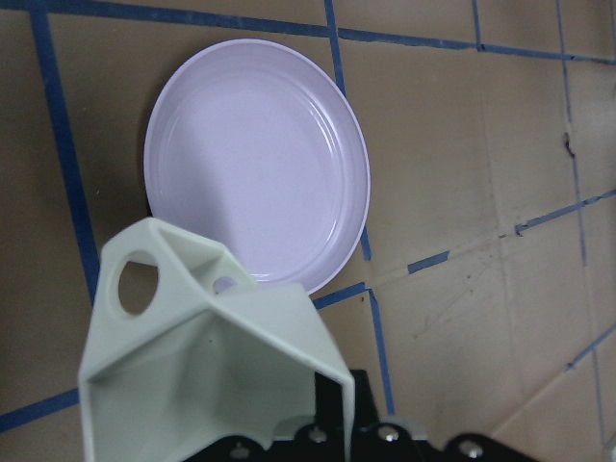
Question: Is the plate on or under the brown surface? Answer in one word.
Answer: On

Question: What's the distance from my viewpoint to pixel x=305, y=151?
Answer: approx. 38.9 centimetres

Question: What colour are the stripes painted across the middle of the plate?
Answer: There are no stripes; it's plain.

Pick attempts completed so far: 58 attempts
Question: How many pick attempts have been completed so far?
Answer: 58 attempts

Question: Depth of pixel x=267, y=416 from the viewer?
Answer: approx. 15.8 centimetres

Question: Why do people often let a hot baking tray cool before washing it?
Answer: Cooling it first avoids burns and helps keep the tray from warping.

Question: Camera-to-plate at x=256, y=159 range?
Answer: approx. 35.5 centimetres

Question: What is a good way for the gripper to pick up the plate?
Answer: Grip it gently by the rim and keep it level while lifting.

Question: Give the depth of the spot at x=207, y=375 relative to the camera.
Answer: approx. 16.9 centimetres

